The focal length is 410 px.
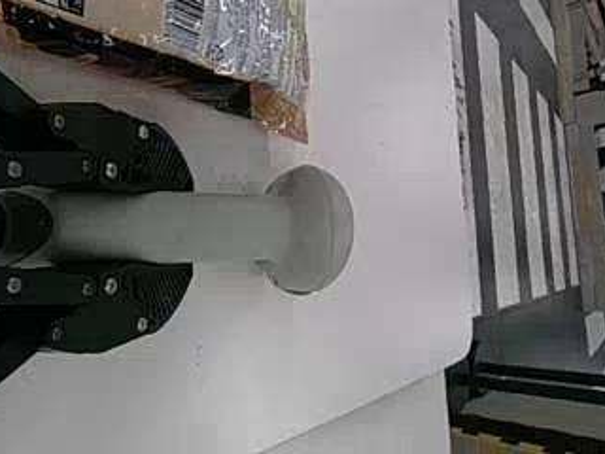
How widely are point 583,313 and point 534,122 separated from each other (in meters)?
2.882

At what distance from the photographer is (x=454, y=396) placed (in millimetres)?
2129

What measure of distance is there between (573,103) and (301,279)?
22.107 feet

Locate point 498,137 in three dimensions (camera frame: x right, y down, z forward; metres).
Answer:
(1.560, -0.717, 3.188)

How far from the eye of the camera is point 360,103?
37.7 centimetres

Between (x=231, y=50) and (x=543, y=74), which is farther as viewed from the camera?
(x=543, y=74)

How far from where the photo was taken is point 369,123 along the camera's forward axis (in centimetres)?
38.7

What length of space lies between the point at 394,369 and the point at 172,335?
0.238 metres

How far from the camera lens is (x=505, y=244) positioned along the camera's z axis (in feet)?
10.179

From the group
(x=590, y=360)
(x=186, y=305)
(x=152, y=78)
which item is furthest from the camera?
(x=590, y=360)

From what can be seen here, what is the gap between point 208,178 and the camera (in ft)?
0.816

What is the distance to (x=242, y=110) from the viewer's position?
0.812 ft

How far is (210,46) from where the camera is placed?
0.199m

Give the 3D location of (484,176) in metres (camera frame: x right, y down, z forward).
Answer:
(1.308, -0.359, 2.876)

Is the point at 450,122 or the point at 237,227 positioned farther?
the point at 450,122

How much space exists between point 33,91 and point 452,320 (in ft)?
1.492

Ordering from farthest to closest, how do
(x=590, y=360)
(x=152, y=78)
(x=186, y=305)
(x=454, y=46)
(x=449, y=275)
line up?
(x=590, y=360)
(x=454, y=46)
(x=449, y=275)
(x=186, y=305)
(x=152, y=78)

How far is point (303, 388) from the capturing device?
0.295 metres

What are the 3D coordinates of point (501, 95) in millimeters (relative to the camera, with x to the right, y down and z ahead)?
(1695, -1118, 3390)

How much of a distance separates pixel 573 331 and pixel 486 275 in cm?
296.7

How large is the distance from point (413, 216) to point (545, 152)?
4.876m

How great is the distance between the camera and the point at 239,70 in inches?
8.45
